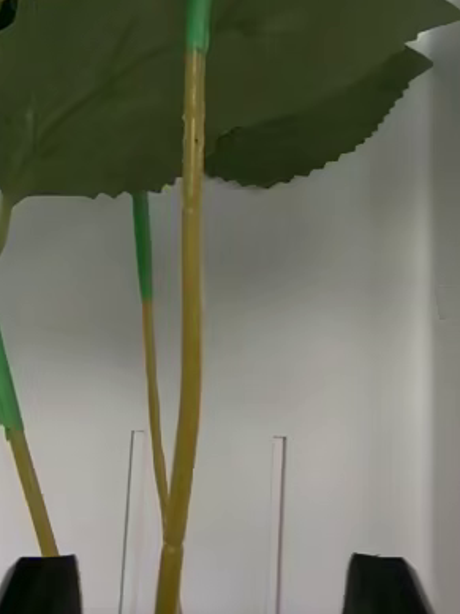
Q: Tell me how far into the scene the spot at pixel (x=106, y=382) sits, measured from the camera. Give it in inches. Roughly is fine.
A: 8 in
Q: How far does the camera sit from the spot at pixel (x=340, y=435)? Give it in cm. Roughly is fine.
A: 22 cm
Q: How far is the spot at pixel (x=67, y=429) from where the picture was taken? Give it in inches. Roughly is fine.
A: 8 in
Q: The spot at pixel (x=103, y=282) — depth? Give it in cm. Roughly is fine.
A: 21 cm
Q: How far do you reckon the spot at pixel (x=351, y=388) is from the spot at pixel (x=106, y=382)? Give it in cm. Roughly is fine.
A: 9 cm
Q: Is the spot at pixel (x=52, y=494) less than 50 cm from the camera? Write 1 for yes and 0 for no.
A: 1
